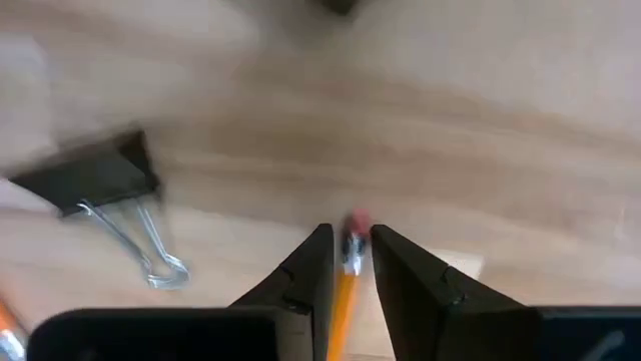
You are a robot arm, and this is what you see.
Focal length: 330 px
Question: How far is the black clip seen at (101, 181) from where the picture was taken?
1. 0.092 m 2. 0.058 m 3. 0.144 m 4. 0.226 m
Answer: 1

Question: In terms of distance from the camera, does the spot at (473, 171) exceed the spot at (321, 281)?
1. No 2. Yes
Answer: 2

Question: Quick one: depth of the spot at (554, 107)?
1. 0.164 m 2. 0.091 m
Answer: 2

